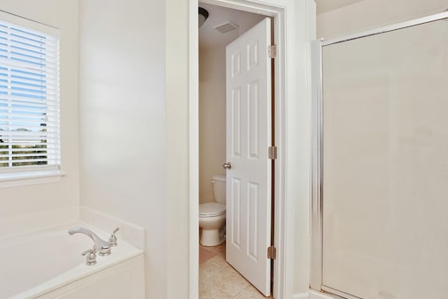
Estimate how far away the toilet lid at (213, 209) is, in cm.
264.3
